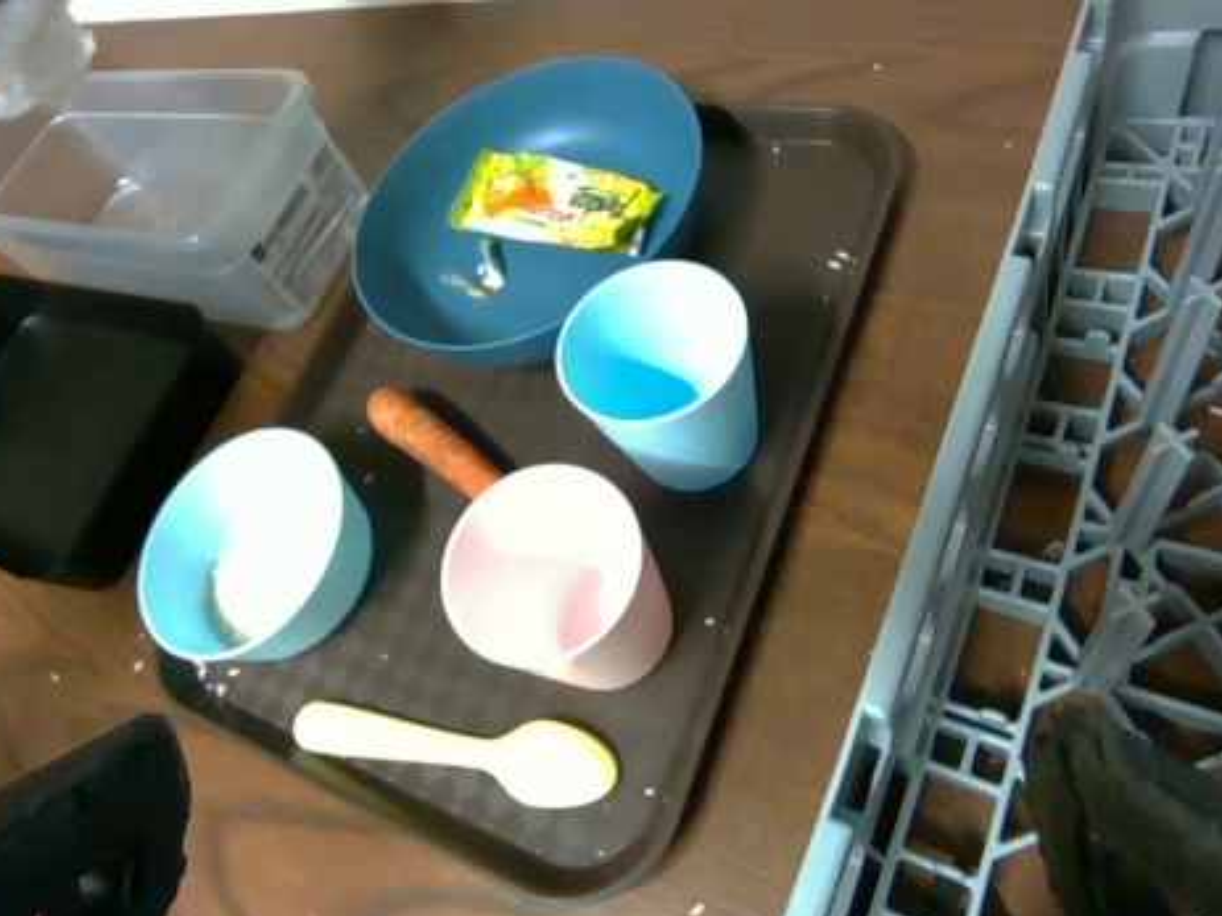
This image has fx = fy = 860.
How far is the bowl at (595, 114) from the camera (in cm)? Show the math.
Real size ≈ 19.9 cm
Opposite edges: (384, 329), (672, 85)
Size in the image = sqrt((672 - 384)^2 + (329 - 85)^2) = 377 px
Distance = focal length * real size / size in the image = 860 * 19.9 / 377 = 45.4 cm
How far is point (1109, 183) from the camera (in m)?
0.373
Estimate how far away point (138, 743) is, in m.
0.087
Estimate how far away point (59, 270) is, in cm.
59.1
